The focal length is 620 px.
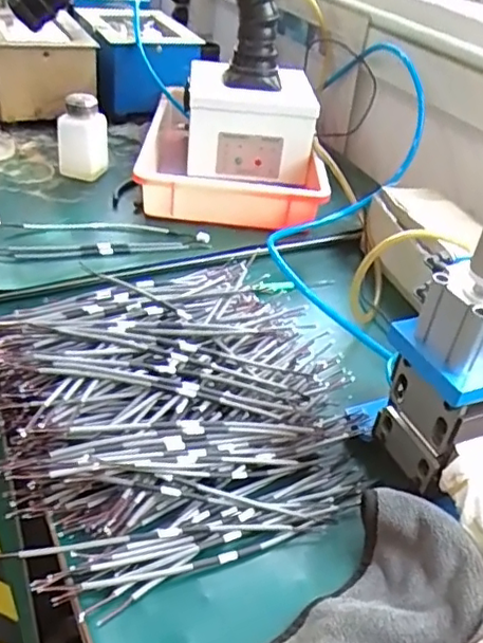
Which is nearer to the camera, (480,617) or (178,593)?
(480,617)

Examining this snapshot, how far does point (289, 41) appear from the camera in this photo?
111.9 centimetres

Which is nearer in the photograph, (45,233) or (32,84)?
(45,233)

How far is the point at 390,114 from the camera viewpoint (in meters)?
0.973

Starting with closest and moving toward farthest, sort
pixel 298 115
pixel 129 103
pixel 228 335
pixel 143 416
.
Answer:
pixel 143 416
pixel 228 335
pixel 298 115
pixel 129 103

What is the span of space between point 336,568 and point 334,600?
3.9 centimetres

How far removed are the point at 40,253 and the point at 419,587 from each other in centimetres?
52.6

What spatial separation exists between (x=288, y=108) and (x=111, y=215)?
0.273 metres

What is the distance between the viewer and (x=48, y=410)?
1.543 ft

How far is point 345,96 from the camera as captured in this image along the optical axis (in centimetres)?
99.7

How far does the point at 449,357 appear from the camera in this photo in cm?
42.3

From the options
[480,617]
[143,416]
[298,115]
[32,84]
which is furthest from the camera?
[32,84]

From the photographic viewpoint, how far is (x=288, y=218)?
78.8 centimetres

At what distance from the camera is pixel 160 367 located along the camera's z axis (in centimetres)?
50.5

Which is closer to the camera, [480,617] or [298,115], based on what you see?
[480,617]

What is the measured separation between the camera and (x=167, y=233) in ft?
2.523

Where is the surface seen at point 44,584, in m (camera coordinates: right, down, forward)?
(-0.132, 0.176, 0.409)

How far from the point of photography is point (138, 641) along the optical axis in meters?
0.398

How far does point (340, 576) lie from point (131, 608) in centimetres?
15.2

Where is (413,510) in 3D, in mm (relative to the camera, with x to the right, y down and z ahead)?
(124, 136, 438)

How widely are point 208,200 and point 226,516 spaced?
435 millimetres

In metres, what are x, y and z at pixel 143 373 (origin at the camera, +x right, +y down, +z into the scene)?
(-0.080, 0.043, 0.504)

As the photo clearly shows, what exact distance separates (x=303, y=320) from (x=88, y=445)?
0.813ft
